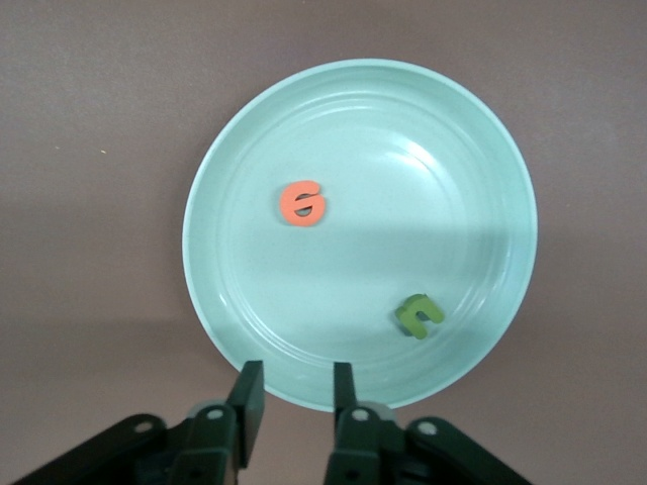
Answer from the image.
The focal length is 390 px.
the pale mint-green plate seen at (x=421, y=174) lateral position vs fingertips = Right 7 cm.
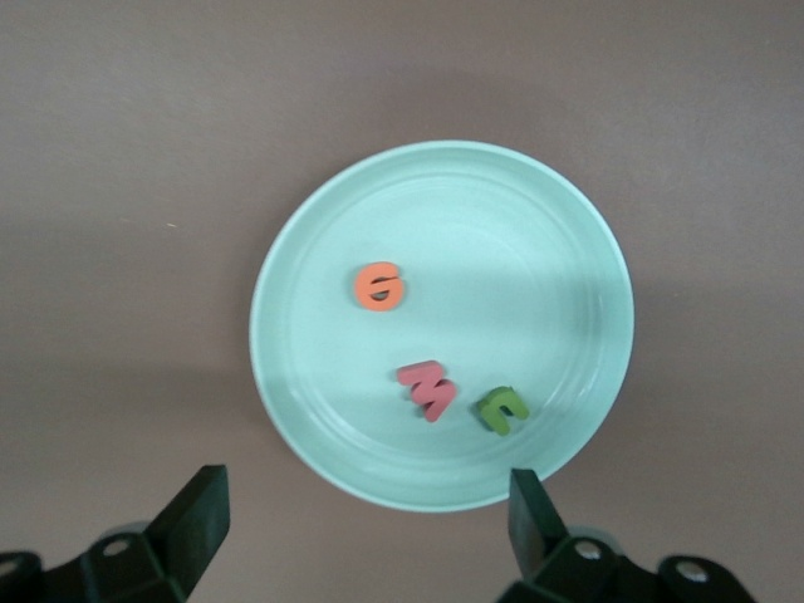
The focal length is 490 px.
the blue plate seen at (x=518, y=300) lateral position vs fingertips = Right 7 cm.
